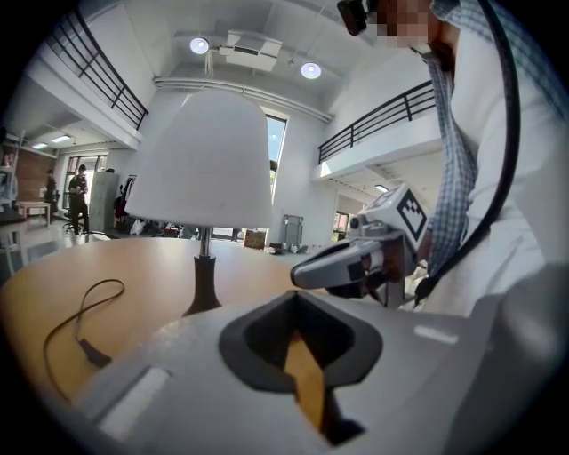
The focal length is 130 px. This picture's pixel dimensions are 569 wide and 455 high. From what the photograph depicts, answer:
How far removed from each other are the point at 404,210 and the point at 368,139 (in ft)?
10.102

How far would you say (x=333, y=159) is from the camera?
3.004 m

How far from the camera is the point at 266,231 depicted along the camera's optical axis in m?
3.723

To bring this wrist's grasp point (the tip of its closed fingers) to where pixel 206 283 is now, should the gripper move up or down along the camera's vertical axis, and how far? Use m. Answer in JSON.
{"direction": "down", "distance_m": 0.034}

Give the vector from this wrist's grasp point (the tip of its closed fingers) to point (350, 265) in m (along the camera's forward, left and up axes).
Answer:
(0.015, -0.054, 0.014)

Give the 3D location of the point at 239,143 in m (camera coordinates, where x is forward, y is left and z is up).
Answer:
(0.126, 0.054, 0.090)

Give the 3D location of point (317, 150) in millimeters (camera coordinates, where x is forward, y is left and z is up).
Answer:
(3781, -892, 2370)

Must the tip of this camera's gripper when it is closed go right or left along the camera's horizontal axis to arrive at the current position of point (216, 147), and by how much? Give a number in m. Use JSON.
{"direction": "left", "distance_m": 0.079}

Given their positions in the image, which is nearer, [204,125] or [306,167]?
[204,125]

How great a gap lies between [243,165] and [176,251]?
58.3 cm

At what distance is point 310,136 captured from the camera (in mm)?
3653

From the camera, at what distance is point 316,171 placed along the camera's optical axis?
3677 millimetres

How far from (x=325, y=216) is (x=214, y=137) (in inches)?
165.43

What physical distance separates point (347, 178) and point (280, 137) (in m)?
2.349

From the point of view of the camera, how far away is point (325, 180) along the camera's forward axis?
13.089 feet

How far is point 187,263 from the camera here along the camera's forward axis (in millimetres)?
399

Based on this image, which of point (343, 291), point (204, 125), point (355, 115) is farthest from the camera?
point (355, 115)

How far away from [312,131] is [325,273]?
4707mm

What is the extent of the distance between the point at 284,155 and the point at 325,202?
186.8 cm

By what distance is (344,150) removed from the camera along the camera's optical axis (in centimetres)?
291.5

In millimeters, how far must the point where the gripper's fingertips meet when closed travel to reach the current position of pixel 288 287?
315

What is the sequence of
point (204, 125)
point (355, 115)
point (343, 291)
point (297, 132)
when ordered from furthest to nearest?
point (297, 132) → point (355, 115) → point (343, 291) → point (204, 125)

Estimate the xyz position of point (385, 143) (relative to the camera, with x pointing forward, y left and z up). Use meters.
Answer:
(1.732, -1.609, 1.394)

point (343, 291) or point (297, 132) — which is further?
point (297, 132)

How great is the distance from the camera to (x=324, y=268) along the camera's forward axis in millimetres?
127

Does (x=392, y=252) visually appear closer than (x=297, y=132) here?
Yes

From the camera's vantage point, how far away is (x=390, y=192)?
0.159m
